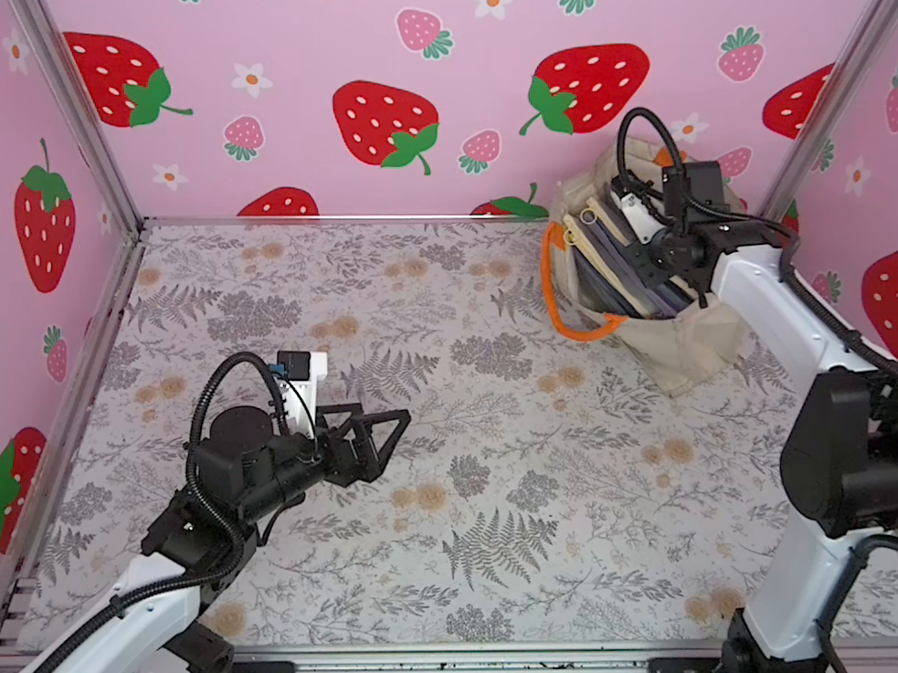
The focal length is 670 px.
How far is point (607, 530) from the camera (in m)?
0.880
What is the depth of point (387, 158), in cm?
116.7
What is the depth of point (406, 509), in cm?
89.9
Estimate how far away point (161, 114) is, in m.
1.099
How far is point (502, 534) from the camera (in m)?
0.873
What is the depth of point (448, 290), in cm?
114.2
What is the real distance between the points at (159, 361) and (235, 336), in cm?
12.1
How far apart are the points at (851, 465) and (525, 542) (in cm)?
45.7
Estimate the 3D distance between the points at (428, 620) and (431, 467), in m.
0.197
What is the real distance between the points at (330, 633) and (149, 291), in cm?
63.3
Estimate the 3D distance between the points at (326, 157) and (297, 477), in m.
0.656
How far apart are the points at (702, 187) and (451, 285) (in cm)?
49.6
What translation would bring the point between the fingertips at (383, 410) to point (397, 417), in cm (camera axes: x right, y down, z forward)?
1.8, -0.2, -5.1
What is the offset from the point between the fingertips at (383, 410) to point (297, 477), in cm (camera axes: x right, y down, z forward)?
-8.2, 4.9, -9.8
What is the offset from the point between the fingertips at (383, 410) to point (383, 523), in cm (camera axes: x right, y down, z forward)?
-0.5, 17.2, 11.3
